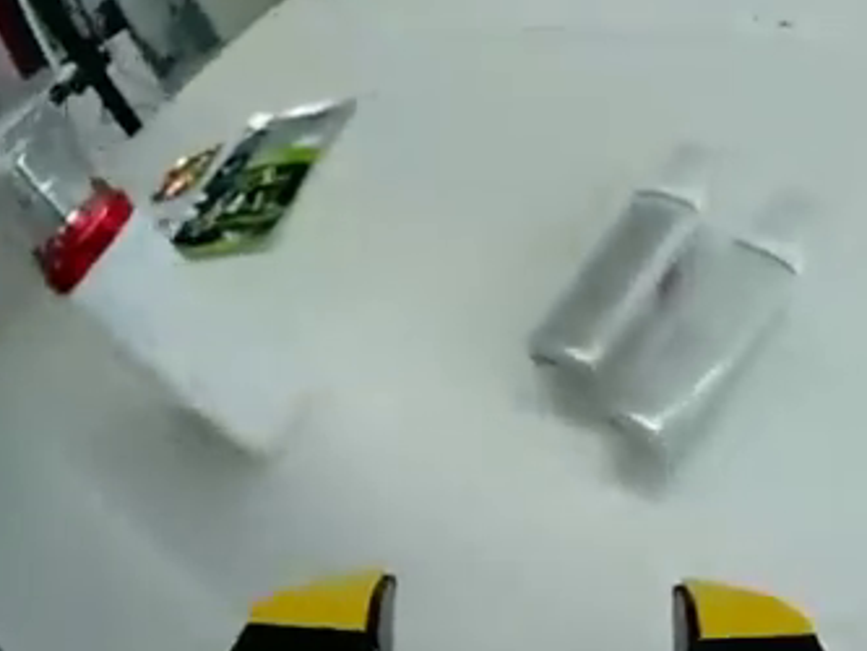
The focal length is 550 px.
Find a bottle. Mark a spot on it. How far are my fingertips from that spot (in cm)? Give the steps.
Where the fingertips would meet: pixel (560, 554), depth ≈ 12.8 cm
Bottle: pixel (613, 292), depth ≈ 18.8 cm
Forward = object depth − fingertip depth = 18.8 − 12.8 = 6.0 cm
Right of the fingertips ≈ 2.2 cm
Down from the fingertips ≈ -6.8 cm
Straight-line distance = √(forward² + right² + down²) = √(6.0² + 2.2² + (-6.8)²) = 9.3 cm
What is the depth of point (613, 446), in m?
0.185
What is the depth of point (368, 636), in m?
0.078
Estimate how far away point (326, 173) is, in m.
0.331
